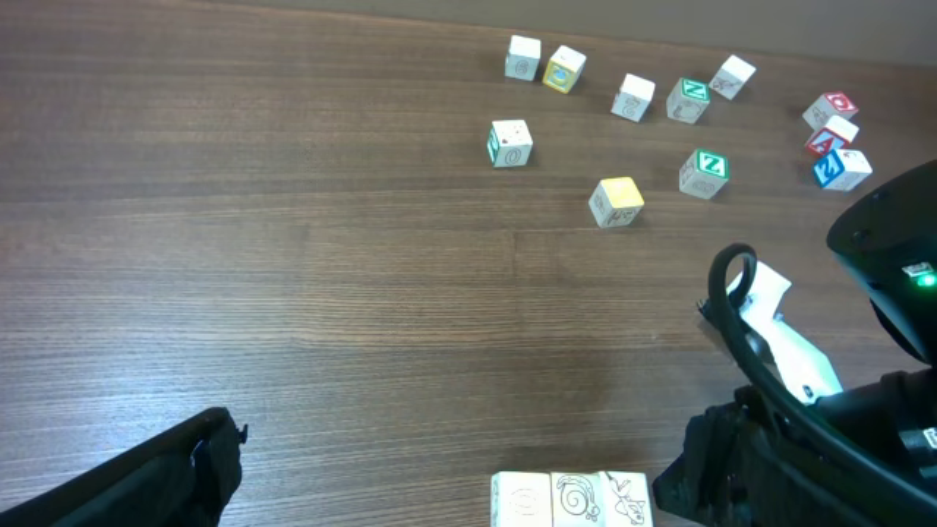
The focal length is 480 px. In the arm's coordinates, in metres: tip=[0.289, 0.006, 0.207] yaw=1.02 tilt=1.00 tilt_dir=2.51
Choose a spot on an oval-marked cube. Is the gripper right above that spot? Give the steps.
Oval-marked cube: at (704, 170)
Going straight down, the gripper lands at: (420, 508)
Offset right in the picture ≈ 0.235 m
Offset up in the picture ≈ 0.272 m
Picture right, in the arm's axes = (cos(yaw), sin(yaw)) = (cos(1.02), sin(1.02)) = (0.523, 0.852)
Picture up, in the arm's axes = (-sin(yaw), cos(yaw)) = (-0.852, 0.523)
Move = offset right × picture right + offset up × picture up = 0.235 × (0.523, 0.852) + 0.272 × (-0.852, 0.523) = (-0.109, 0.342) m
Target = tip + move = (0.289, 0.006) + (-0.109, 0.342) = (0.180, 0.348) m
Distance to move = √((-0.109)² + 0.342²) = 0.359 m
Lined up (within 0.02 m)? 0.359 ≥ 0.02, so no
